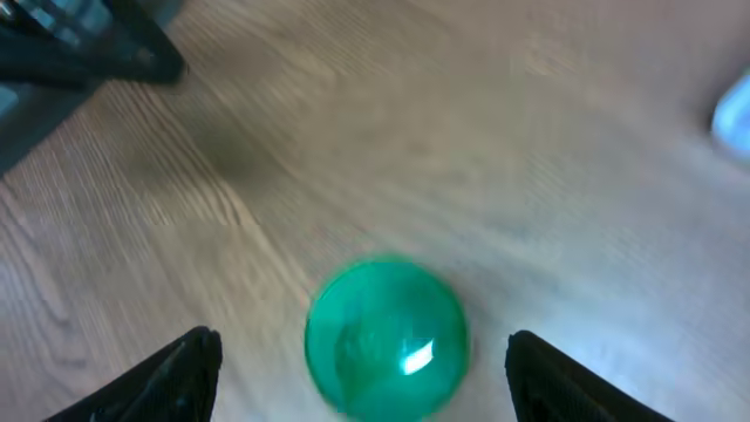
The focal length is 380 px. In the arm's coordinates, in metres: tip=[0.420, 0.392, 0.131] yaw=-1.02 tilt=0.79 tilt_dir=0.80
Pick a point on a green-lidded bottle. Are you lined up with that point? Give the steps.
Green-lidded bottle: pixel (387, 332)
Going straight down, the gripper lands at: (403, 346)
Offset right in the picture: about -0.006 m
Offset up in the picture: about 0.005 m
Picture right, in the arm's axes = (cos(yaw), sin(yaw)) = (cos(-1.02), sin(-1.02)) = (0.523, -0.852)
Picture up, in the arm's axes = (-sin(yaw), cos(yaw)) = (0.852, 0.523)
Move = offset right * picture right + offset up * picture up = -0.006 * (0.523, -0.852) + 0.005 * (0.852, 0.523) = (0.001, 0.008) m
Target = tip + move = (0.420, 0.392) + (0.001, 0.008) = (0.421, 0.400) m
Distance to move = sqrt(0.001^2 + 0.008^2) = 0.008 m
Lined up (within 0.02 m)? 0.008 < 0.02, so yes
